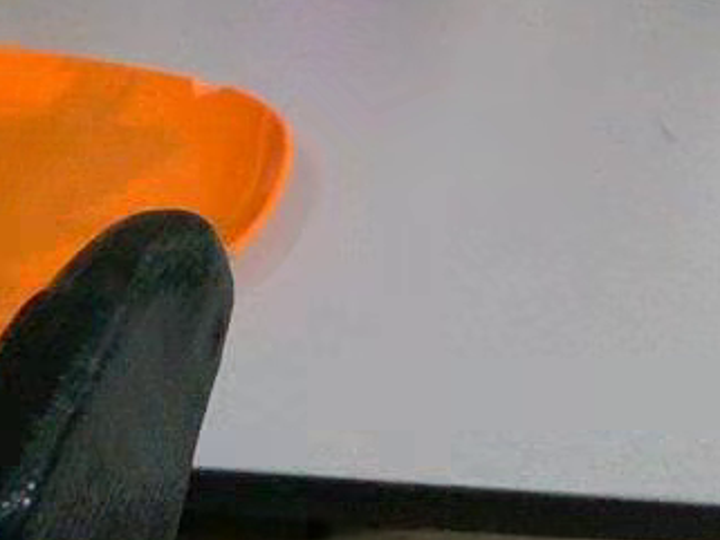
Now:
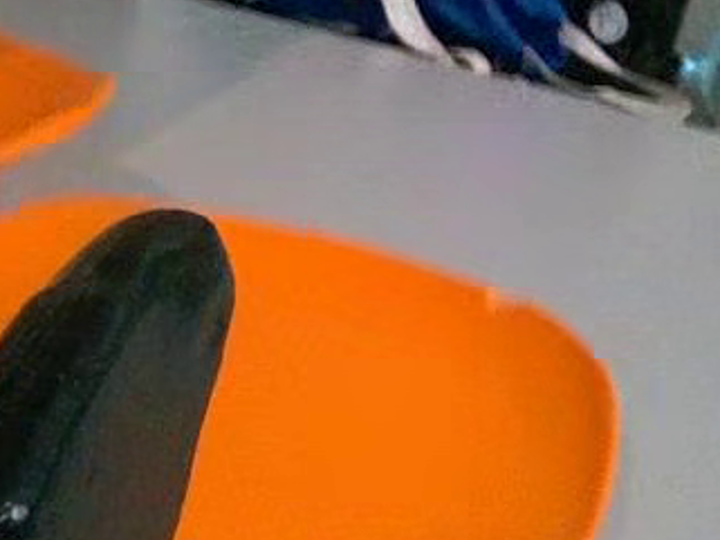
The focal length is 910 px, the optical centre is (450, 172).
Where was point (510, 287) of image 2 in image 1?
[229, 86]
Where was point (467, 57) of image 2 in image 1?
out of view
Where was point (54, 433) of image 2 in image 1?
on the gripper
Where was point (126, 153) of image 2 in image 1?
out of view
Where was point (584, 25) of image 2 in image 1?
out of view
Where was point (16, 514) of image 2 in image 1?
on the gripper
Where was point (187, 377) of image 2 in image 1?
on the gripper
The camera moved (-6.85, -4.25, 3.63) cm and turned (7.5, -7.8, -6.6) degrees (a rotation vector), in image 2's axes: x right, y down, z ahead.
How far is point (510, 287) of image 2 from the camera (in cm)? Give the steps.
In image 1: (229, 86)
Lens distortion: small
Without the rotation = (229, 86) rotated by (-7.5, 7.8, 6.6) degrees = (362, 189)
Disparity in x = 362 - 510 = -148 px
Pixels from centre = 362 - 450 = -88 px
Depth = (focal length · move right - pixels from centre · move ahead) / disparity = (910 · (-6.85) - (-88) · 3.63) / (-148) = (-6233.5 - (-319.44)) / (-148) = -5914.06 / (-148) = 40.0 cm
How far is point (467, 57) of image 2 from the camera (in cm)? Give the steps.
In image 1: out of view, so can't triangulate
Depth by eye ≈ 86.2 cm
